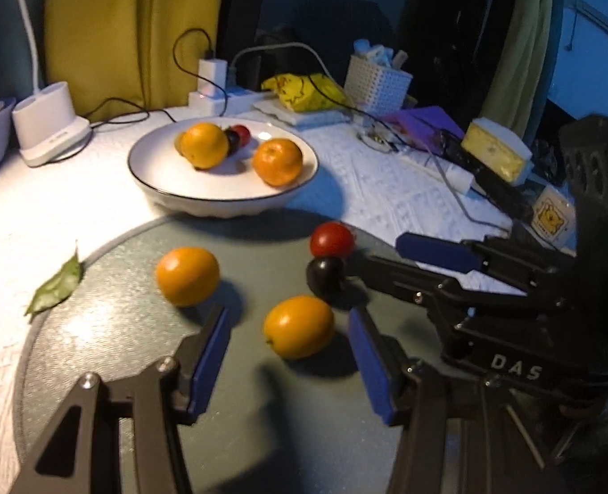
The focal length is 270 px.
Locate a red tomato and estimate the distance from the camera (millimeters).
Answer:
(332, 239), 181 millimeters

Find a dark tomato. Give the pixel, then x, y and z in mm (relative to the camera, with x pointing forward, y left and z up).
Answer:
(325,273), at (163, -13, -16)

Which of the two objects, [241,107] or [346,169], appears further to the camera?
[241,107]

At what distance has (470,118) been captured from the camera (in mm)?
779

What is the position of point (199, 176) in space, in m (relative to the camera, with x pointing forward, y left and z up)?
(0.231, 0.095, 0.064)

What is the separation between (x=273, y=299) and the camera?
167mm

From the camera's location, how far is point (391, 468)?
0.106m

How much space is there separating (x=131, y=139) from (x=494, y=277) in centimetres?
39.2

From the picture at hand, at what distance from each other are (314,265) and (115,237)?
147 millimetres

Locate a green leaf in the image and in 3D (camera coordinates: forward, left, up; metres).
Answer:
[55, 289], at (0.122, 0.161, -0.029)

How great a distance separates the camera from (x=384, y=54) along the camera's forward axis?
0.408 m

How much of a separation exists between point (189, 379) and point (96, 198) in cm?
21.2

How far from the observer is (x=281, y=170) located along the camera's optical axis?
223 mm

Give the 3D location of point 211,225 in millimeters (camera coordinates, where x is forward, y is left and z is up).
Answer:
(199, 70, 16)

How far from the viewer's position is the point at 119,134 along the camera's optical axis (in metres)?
0.277

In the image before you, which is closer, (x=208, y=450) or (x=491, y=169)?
(x=208, y=450)

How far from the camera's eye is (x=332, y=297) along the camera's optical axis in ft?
0.575

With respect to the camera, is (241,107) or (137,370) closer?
(137,370)

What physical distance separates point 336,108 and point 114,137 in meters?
0.343

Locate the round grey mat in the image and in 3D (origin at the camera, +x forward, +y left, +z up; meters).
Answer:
(111, 358), at (0.111, 0.103, -0.061)

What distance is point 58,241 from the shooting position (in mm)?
148
